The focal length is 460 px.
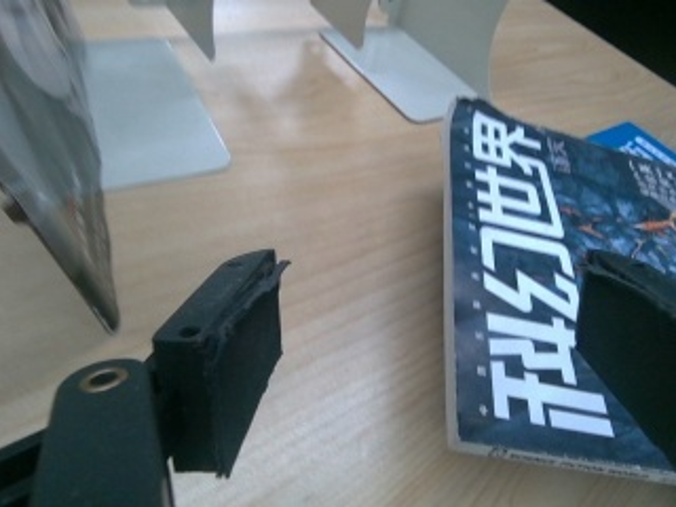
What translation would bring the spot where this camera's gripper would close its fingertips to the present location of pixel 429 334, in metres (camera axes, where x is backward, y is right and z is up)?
(-0.103, 0.024, -0.031)

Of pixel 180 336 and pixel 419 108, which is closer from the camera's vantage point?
pixel 180 336

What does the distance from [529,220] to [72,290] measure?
19.8 cm

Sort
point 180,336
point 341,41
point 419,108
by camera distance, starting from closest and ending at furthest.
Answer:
point 180,336 < point 419,108 < point 341,41

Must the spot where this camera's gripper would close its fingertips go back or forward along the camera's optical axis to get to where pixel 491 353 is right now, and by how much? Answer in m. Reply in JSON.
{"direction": "forward", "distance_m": 0.041}

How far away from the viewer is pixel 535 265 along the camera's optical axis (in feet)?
0.603

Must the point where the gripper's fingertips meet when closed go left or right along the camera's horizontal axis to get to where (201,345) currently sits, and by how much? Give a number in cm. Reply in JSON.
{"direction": "left", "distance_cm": 3.9}

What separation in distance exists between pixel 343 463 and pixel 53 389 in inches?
4.22

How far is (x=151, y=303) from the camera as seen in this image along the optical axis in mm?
201

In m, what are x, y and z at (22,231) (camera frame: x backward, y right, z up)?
(-0.213, -0.137, 0.010)

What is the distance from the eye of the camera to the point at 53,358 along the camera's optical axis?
180mm

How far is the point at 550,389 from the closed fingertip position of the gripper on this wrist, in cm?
7.3

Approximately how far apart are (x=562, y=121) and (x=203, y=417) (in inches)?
15.55

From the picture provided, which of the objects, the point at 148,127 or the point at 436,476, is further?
the point at 148,127

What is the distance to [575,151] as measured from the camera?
0.810 ft

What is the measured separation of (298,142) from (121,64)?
0.123 m

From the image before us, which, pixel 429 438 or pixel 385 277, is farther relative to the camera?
pixel 385 277

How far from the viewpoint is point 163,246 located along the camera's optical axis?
221mm

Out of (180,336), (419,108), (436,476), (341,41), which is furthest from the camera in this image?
(341,41)

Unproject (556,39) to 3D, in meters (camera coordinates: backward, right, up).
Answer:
(-0.493, 0.247, 0.242)

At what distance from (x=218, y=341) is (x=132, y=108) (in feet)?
0.813

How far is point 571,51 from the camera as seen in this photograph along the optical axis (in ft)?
1.573

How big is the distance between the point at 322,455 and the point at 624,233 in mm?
170

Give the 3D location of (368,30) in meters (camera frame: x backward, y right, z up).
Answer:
(-0.404, 0.028, 0.197)

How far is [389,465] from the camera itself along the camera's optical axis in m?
0.173

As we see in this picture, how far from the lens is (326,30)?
1.270 feet

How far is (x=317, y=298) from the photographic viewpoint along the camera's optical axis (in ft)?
0.710
